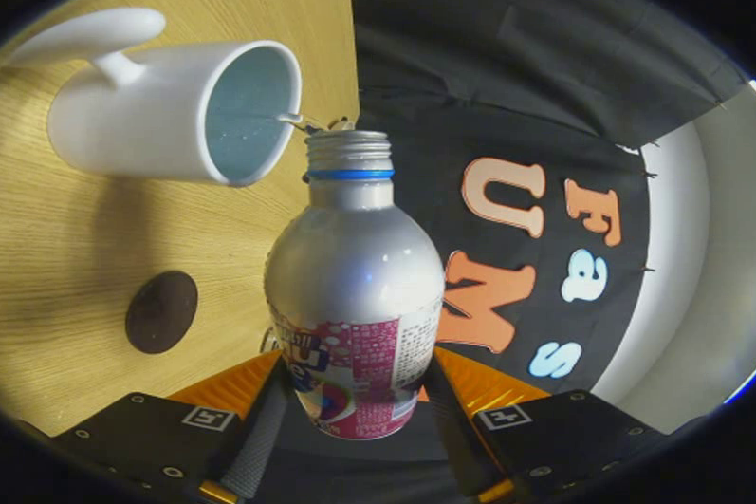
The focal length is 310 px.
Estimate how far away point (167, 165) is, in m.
0.08
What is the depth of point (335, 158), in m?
0.09
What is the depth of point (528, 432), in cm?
5.8
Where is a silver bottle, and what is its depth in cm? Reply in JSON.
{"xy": [353, 267], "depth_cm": 8.8}
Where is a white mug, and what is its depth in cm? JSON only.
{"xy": [160, 115], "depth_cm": 6.8}
